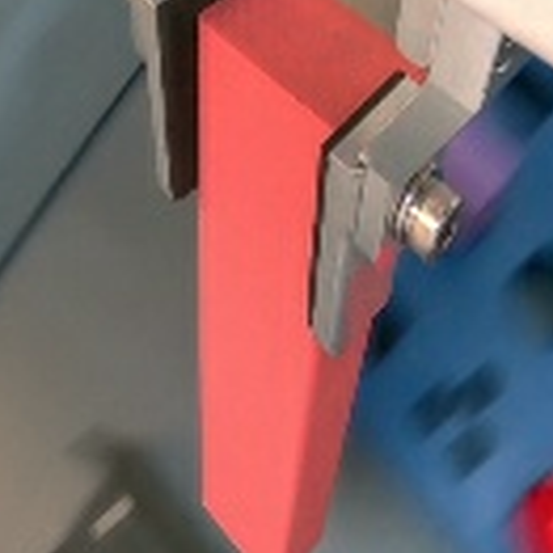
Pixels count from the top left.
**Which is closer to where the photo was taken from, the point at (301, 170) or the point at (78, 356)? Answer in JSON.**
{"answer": "point at (301, 170)"}

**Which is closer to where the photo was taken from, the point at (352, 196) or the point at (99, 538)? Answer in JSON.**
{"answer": "point at (352, 196)"}

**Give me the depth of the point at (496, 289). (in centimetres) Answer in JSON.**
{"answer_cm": 39.3}

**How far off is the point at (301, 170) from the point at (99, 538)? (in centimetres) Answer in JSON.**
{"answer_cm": 37.0}

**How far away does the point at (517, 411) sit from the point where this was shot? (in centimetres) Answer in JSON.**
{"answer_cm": 37.7}

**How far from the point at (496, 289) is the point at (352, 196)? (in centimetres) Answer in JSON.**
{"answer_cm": 30.3}

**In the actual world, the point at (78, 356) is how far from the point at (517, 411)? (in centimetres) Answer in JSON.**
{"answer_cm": 30.0}

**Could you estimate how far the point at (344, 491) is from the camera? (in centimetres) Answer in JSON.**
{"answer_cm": 43.0}

